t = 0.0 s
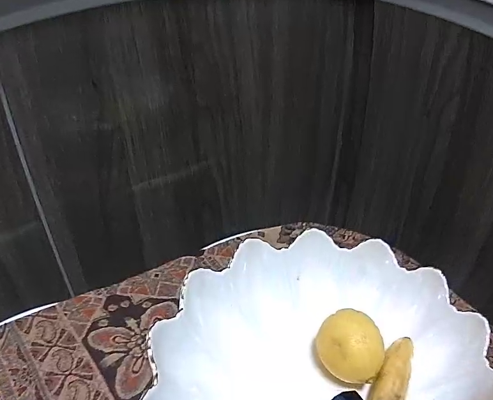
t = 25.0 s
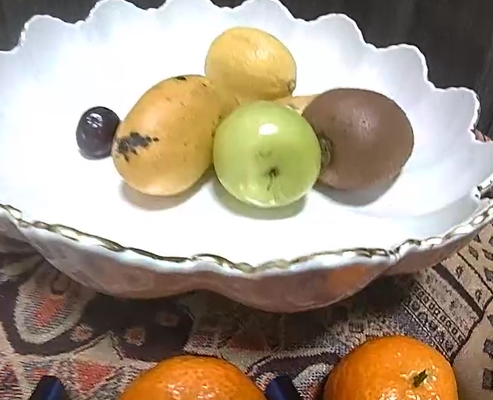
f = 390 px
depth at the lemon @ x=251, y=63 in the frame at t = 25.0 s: 22.8 cm.
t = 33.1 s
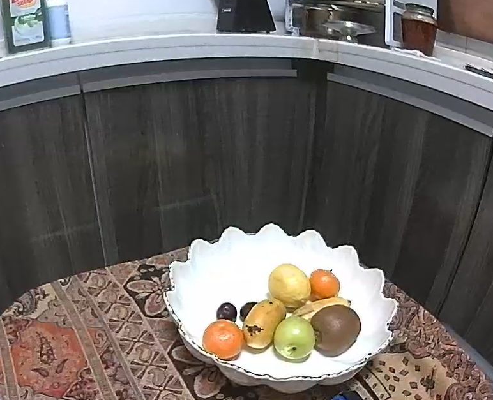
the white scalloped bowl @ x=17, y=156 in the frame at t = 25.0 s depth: 17.1 cm.
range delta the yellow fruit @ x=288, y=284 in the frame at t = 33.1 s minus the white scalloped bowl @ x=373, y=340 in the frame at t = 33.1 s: 6.9 cm.
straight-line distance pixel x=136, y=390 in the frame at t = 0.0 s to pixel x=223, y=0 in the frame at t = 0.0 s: 39.8 cm.
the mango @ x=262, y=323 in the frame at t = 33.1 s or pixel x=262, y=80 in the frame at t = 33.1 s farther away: Pixel x=262, y=80 in the frame at t = 33.1 s.
